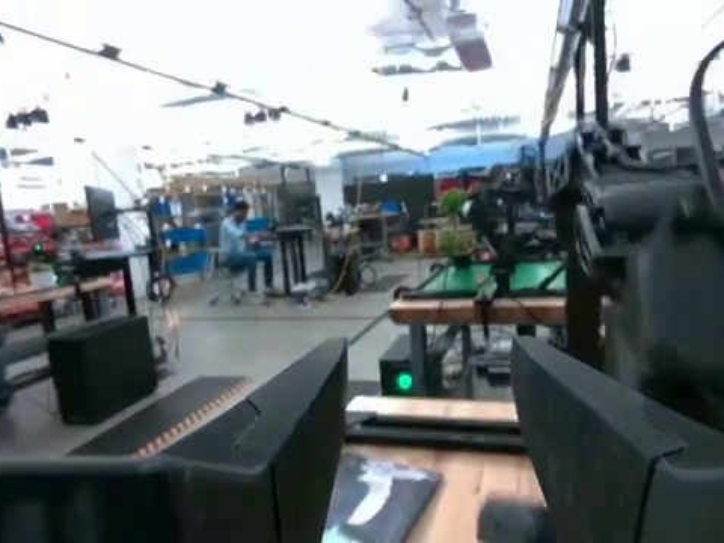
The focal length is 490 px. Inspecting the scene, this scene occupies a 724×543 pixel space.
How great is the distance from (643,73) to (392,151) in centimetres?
260.2

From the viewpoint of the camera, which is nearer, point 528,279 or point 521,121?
point 528,279

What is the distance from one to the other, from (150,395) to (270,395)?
3777mm

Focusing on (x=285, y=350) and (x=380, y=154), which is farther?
(x=380, y=154)

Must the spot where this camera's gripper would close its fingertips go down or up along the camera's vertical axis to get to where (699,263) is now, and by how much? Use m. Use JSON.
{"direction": "up", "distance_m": 0.023}

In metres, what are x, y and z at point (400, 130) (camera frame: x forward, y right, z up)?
(5.398, 0.433, 1.560)

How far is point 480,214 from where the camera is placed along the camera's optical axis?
1.977 meters

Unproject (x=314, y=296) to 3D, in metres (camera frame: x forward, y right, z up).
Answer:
(5.764, -0.545, -0.290)

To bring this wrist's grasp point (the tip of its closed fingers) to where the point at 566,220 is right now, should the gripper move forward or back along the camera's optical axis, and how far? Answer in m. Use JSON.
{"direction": "forward", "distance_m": 0.383}

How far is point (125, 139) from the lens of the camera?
17.874 feet

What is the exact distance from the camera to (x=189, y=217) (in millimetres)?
5655

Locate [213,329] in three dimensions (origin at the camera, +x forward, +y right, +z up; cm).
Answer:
(513.5, -152.5, -59.9)

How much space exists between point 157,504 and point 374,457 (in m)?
0.724

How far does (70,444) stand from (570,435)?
132.96 inches

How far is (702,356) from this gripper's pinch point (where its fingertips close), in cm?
11.4

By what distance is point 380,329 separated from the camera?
4475mm

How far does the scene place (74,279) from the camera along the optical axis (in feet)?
11.842

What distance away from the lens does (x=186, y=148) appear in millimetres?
5728

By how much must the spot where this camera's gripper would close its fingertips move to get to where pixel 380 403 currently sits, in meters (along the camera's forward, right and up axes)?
(0.787, 0.019, -0.222)

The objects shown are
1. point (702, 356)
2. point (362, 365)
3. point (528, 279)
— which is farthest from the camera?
point (362, 365)

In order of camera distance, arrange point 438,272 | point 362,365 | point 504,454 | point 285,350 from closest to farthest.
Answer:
point 504,454 < point 438,272 < point 362,365 < point 285,350

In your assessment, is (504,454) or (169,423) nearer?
(504,454)

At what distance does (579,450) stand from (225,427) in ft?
0.175

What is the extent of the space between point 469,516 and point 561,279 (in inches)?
58.97

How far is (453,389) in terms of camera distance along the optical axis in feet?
7.575

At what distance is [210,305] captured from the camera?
6007 mm

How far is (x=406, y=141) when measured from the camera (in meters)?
5.431
